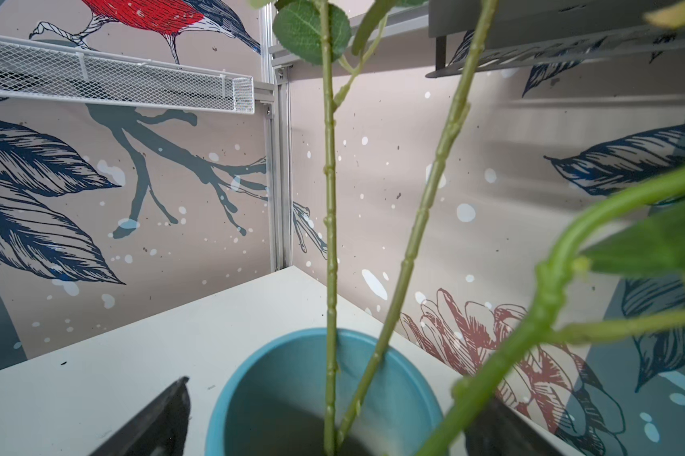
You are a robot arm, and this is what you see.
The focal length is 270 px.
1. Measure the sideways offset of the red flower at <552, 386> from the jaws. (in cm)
Probably 26 centimetres to the right.
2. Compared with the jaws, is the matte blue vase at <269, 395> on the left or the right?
For the matte blue vase at <269, 395>, it's left.
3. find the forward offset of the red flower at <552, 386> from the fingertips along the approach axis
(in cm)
14 centimetres forward.
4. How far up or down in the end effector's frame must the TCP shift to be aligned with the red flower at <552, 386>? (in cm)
Move the gripper 20 centimetres down.
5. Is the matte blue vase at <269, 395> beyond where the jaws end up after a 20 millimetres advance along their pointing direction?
No
